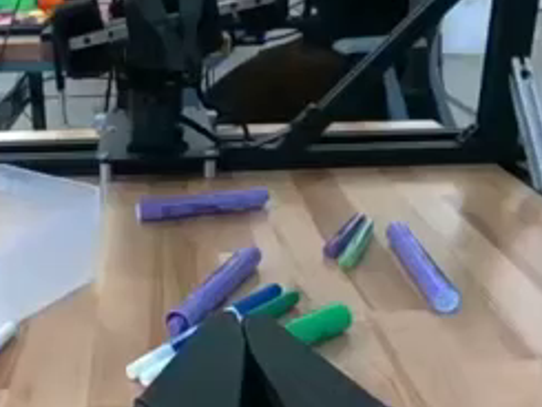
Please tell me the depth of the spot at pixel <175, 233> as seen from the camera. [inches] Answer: 23.3 inches
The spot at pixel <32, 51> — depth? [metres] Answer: 1.616 metres
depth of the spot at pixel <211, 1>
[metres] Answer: 0.562 metres
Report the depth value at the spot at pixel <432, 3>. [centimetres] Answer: 73.4 centimetres
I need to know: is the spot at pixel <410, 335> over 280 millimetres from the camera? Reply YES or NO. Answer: YES
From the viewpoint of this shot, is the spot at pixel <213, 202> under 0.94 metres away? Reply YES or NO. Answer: YES
